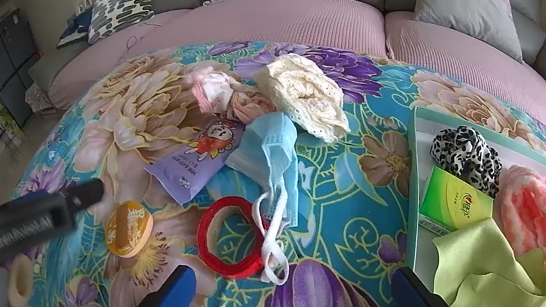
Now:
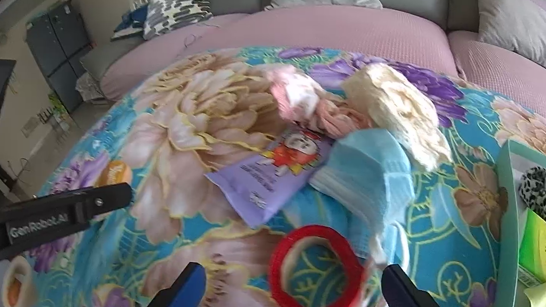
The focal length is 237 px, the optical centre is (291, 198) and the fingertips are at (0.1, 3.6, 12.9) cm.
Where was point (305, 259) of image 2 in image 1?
[227, 226]
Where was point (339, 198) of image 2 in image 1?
[246, 172]
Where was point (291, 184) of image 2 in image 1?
[211, 166]
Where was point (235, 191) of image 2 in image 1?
[167, 178]
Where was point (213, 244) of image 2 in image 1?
[155, 225]
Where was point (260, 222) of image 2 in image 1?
[188, 200]
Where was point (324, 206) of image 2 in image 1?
[240, 181]
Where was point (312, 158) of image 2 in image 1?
[227, 143]
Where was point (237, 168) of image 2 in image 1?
[169, 159]
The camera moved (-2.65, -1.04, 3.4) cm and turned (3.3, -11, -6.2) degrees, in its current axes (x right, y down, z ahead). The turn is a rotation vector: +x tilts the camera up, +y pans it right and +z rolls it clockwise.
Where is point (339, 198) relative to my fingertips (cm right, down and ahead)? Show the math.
Same point in image 1: (246, 172)
Lens distortion: small
Corrected for the turn = (246, 172) rotated by (-3.3, 11, 6.2) degrees = (294, 184)
Disparity in x = 294 - 339 = -45 px
Pixels from centre = 294 - 291 = 3 px
Depth = (focal length * move right - pixels from centre * move ahead) / disparity = (237 * (-2.65) - 3 * 3.4) / (-45) = (-628.05 - 10.2) / (-45) = -638.25 / (-45) = 14.2 cm
Right of the camera = (x - centre x) * depth / focal length = (339 - 291) * 14.2 / 237 = 2.9 cm
Down from the camera = (y - centre y) * depth / focal length = (198 - 198) * 14.2 / 237 = 0.0 cm
From the fingertips = (right, down, depth) - fingertips = (2.9, 0.0, 14.2) - (0.1, 3.6, 12.9) = (2.8, -3.6, 1.3) cm
Between the fingers? no
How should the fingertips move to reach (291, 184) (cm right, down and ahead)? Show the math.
Same point in image 1: (211, 166)
Lens distortion: too large to triangulate
Depth by eye ≈ 15.7 cm
Right of the camera = (x - centre x) * depth / focal length = (291 - 291) * 15.7 / 237 = 0.0 cm
Down from the camera = (y - centre y) * depth / focal length = (184 - 198) * 15.7 / 237 = -0.9 cm
From the fingertips = (right, down, depth) - fingertips = (0.0, -0.9, 15.7) - (0.1, 3.6, 12.9) = (-0.1, -4.5, 2.8) cm
Between the fingers? no
